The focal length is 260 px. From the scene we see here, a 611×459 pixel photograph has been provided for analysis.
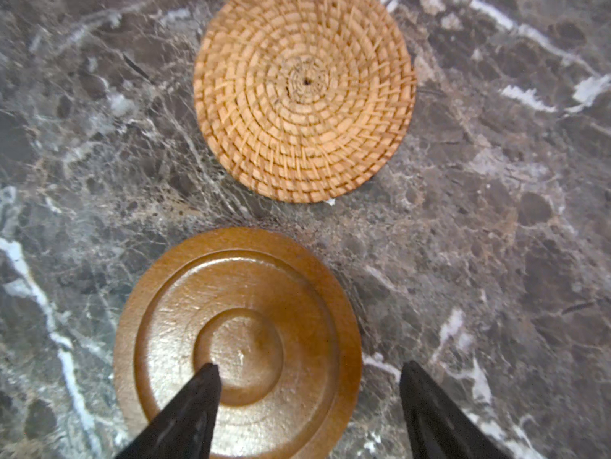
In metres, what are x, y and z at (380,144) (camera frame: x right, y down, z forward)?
(0.036, -0.037, 0.121)

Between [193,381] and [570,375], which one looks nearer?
[193,381]

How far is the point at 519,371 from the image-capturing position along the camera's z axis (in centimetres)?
12.2

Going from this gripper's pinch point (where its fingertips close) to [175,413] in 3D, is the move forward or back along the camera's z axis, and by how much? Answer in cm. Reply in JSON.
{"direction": "back", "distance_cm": 2.5}

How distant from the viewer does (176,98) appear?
0.130m

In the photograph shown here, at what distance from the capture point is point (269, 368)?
12.1 centimetres

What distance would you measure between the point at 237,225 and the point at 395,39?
0.114 metres

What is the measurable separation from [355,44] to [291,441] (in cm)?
17.6

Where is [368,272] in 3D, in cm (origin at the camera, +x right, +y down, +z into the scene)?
(3.1, 1.9, 12.5)

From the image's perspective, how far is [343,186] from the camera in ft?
0.399

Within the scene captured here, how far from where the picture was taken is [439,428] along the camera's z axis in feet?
0.218

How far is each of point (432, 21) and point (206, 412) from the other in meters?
0.186

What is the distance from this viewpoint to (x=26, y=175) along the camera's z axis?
12.9 cm

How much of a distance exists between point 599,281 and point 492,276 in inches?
2.07

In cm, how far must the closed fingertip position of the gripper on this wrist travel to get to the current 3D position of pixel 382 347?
4.7

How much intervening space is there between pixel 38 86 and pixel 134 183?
6.7 cm

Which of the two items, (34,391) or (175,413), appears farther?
(34,391)

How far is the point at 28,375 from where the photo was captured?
0.126 m

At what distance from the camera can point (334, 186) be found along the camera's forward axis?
121 mm

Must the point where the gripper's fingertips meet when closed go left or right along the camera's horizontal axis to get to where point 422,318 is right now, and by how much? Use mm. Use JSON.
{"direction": "right", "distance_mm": 56}

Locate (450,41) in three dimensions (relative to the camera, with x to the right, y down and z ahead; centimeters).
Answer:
(7.3, -8.9, 12.9)

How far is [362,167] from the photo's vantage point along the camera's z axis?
122mm

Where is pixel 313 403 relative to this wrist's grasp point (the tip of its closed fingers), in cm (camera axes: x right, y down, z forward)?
(0.4, 2.3, 2.2)

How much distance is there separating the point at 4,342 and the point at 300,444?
149mm
